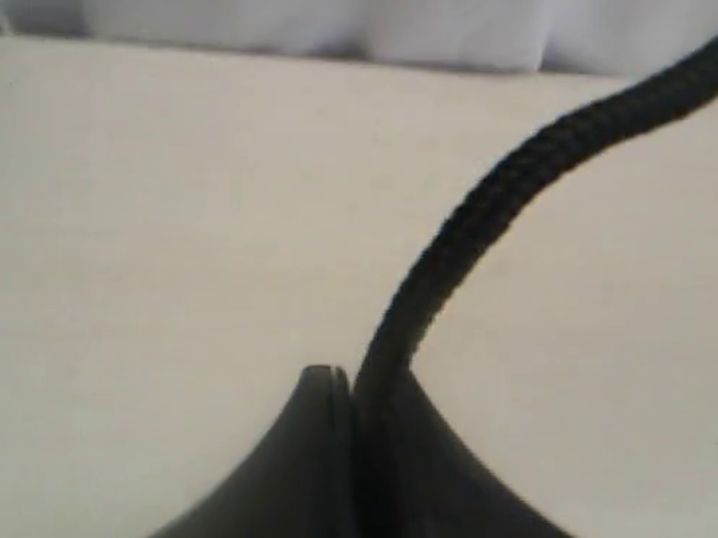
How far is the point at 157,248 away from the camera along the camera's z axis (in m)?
0.27

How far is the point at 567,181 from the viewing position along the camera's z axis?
0.998ft

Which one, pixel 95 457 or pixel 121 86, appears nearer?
pixel 95 457

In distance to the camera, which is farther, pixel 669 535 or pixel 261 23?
pixel 261 23

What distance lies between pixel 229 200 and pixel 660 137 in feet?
0.64

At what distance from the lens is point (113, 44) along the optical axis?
13.55 inches

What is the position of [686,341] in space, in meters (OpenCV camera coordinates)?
(0.118, 0.026, 0.259)

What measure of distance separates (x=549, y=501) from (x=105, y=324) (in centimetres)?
15.9

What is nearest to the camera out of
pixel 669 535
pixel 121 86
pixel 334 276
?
pixel 669 535

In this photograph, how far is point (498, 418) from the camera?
9.31 inches

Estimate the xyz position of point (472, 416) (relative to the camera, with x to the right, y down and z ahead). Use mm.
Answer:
(37, 49, 236)

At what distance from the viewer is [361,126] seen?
319mm

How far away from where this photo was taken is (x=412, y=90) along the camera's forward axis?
33.5cm

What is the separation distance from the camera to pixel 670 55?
13.22 inches

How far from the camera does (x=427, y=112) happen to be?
1.070ft

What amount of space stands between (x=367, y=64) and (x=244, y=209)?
0.11m

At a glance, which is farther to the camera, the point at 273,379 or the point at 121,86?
the point at 121,86

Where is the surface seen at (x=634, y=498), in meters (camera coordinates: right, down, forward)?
(0.085, 0.071, 0.223)

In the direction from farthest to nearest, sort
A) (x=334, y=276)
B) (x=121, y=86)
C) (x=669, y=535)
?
(x=121, y=86) → (x=334, y=276) → (x=669, y=535)

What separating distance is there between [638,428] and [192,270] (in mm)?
166

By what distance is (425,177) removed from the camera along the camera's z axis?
0.30m

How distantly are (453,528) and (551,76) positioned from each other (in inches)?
12.32

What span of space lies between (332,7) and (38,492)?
0.743 ft
